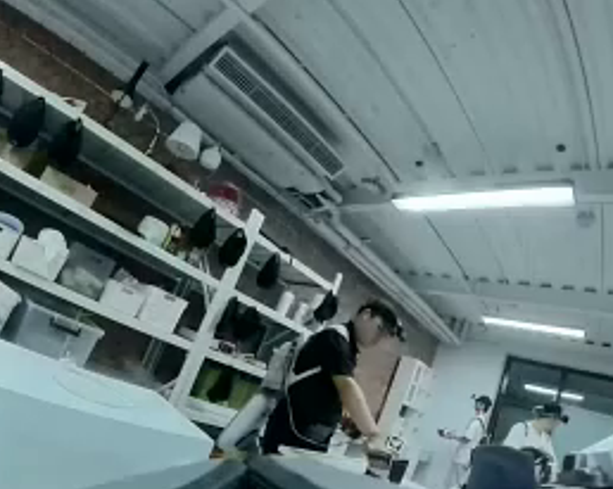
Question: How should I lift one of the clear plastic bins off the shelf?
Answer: Grip it by both sides with two hands and keep it level as you slide it out.

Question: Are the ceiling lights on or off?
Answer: The ceiling lights are on.

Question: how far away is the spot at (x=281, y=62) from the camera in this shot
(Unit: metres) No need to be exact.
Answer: 2.3 meters, roughly.

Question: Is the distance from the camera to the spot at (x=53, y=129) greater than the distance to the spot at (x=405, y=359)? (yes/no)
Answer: no

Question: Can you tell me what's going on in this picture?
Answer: It's a tilted view of a workroom where a person in a dark top stands working beside white shelves full of bins and other items, with more people in light clothing in the background.

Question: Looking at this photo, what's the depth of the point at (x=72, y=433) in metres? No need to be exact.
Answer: Estimated at 0.4 meters.

